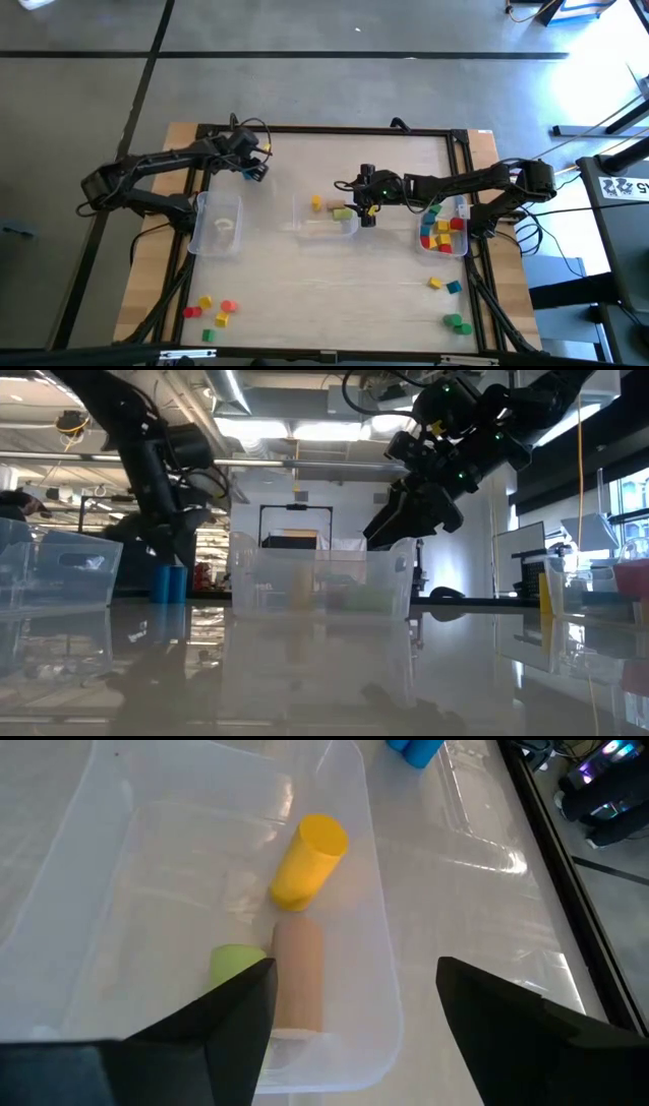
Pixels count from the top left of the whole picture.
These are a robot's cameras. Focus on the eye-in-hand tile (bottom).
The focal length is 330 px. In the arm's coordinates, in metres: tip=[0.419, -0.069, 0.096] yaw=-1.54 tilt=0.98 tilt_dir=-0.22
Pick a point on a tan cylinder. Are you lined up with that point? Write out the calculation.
Tan cylinder: pixel (297, 976)
Where the gripper would land, going straight down: (299, 1029)
Gap right in the image ≈ -0.002 m
Gap up in the image ≈ 0.027 m
Image right, in the arm's axes = (cos(yaw), sin(yaw)) = (cos(-1.54), sin(-1.54)) = (0.031, -1.000)
Image up, in the arm's axes = (-sin(yaw), cos(yaw)) = (1.000, 0.031)
Move = gap right · image right + gap up · image up = -0.002 · (0.031, -1.000) + 0.027 · (1.000, 0.031) = (0.027, 0.003) m
New position = tip + move = (0.419, -0.069) + (0.027, 0.003) = (0.446, -0.066) m
Length of the move = √(0.027² + 0.003²) = 0.027 m
Lined up (within 0.02 m)? 0.027 ≥ 0.02, so no
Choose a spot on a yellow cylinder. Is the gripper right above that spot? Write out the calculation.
Yellow cylinder: pixel (308, 861)
Where the gripper would land, going straight down: (299, 1029)
Gap right in the image ≈ -0.006 m, ignoring height (the point only appears right of the landing spot because of the viewpoint)
Gap up in the image ≈ 0.083 m
Image right, in the arm's axes = (cos(yaw), sin(yaw)) = (cos(-1.54), sin(-1.54)) = (0.031, -1.000)
Image up, in the arm's axes = (-sin(yaw), cos(yaw)) = (1.000, 0.031)
Move = gap right · image right + gap up · image up = -0.006 · (0.031, -1.000) + 0.083 · (1.000, 0.031) = (0.083, 0.009) m
New position = tip + move = (0.419, -0.069) + (0.083, 0.009) = (0.502, -0.060) m
Length of the move = √(0.083² + 0.009²) = 0.083 m
Lined up (within 0.02 m)? 0.083 ≥ 0.02, so no
